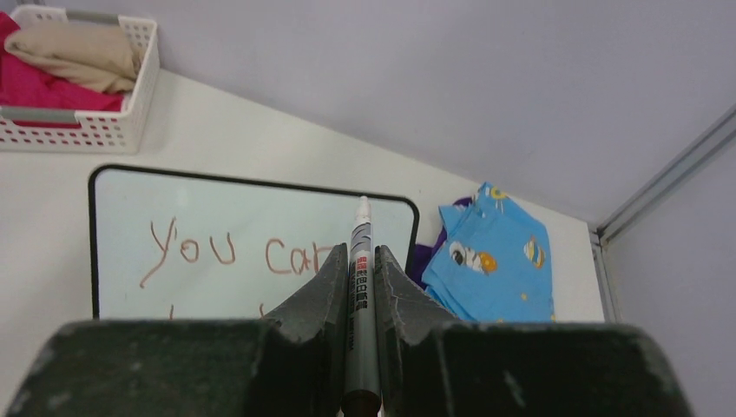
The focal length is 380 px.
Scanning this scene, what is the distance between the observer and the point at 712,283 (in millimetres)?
501

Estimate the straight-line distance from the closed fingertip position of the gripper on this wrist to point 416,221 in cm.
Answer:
21.9

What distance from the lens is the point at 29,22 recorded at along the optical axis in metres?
0.628

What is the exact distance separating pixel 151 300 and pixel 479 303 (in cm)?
38.7

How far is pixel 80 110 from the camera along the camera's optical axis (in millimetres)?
526

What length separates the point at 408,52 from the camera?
60.4cm

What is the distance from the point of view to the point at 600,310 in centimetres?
58.2

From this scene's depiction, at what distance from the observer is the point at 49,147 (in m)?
0.541

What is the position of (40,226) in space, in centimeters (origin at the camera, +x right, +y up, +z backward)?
(-41.4, -2.1, -47.3)

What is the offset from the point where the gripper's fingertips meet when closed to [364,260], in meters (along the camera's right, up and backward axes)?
(0.001, -0.002, 0.010)

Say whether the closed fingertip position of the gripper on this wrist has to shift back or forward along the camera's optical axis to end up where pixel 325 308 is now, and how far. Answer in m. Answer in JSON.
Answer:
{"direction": "back", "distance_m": 0.065}

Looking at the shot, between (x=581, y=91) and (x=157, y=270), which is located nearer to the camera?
(x=157, y=270)

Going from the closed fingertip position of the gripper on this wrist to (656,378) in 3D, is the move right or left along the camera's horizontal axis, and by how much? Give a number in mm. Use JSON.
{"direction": "right", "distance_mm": 26}

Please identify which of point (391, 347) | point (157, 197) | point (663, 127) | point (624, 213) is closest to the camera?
point (391, 347)

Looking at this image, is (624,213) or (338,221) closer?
(338,221)

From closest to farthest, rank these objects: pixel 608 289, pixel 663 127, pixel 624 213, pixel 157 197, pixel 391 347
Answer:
1. pixel 391 347
2. pixel 157 197
3. pixel 663 127
4. pixel 608 289
5. pixel 624 213

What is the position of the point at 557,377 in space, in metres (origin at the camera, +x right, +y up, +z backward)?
(0.016, -0.014, -0.031)

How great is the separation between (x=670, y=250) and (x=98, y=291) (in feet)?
2.507

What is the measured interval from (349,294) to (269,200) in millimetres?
243

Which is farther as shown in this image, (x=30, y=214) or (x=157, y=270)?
(x=30, y=214)

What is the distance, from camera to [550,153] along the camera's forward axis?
2.166 ft

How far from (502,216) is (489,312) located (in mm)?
185

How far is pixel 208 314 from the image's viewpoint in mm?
366

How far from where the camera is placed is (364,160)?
2.275 ft

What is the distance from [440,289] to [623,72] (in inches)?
16.45

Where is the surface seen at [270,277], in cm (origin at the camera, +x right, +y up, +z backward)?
(-9.3, -6.5, -36.3)

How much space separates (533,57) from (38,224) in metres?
0.719
